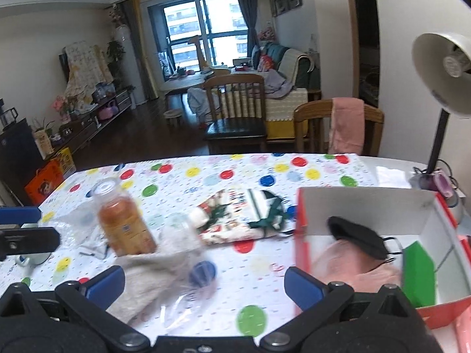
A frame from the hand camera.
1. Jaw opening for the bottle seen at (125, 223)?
6.0 cm
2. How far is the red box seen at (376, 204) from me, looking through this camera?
33.4 cm
